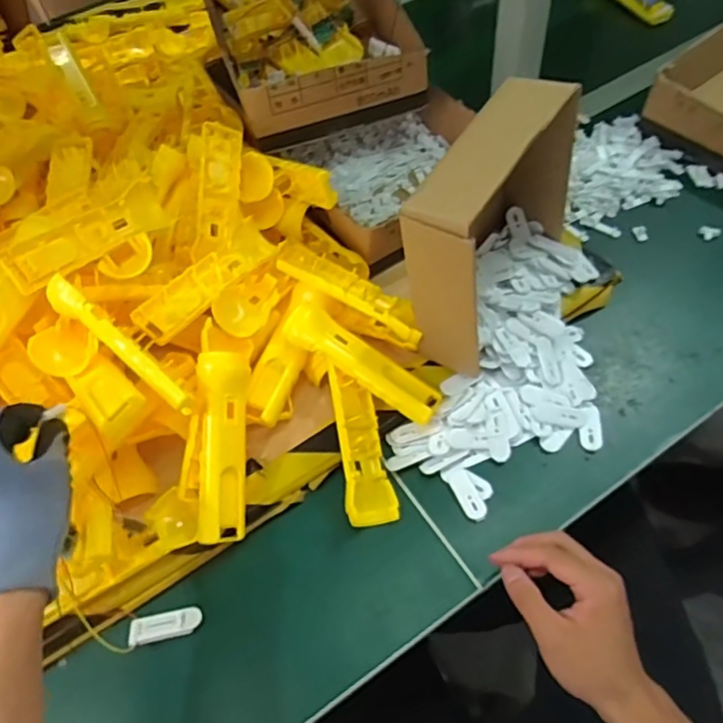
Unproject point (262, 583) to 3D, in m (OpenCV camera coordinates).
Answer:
(-0.085, 0.190, 0.496)

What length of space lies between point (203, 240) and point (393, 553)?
35.3 centimetres

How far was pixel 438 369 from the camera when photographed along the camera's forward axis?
58.4cm

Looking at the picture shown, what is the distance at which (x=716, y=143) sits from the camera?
27.14 inches

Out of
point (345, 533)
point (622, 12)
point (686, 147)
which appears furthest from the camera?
point (622, 12)

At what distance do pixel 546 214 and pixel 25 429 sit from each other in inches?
20.64

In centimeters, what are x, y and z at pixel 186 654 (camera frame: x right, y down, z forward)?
(-14.5, 24.2, 47.7)

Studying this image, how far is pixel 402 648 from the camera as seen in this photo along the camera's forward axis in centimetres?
47.6

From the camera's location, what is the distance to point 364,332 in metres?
0.606

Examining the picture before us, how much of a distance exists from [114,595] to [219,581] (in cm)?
8.6

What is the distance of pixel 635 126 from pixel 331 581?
2.218 ft

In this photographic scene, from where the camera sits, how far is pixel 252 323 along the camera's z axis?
0.556m

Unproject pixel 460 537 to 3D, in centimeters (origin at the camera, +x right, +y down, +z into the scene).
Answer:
(8.8, 15.5, 50.9)

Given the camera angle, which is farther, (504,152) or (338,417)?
(338,417)

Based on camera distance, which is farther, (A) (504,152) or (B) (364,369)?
(B) (364,369)

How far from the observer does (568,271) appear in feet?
2.013

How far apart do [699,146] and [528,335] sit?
36.2cm

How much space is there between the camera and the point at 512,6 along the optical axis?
611 mm

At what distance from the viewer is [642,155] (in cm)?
72.5

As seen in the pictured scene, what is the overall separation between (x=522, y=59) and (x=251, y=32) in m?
0.347

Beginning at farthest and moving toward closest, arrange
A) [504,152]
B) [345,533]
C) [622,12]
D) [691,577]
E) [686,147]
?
[691,577]
[622,12]
[686,147]
[345,533]
[504,152]

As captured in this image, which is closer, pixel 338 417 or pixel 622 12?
pixel 338 417

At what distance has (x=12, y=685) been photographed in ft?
1.079
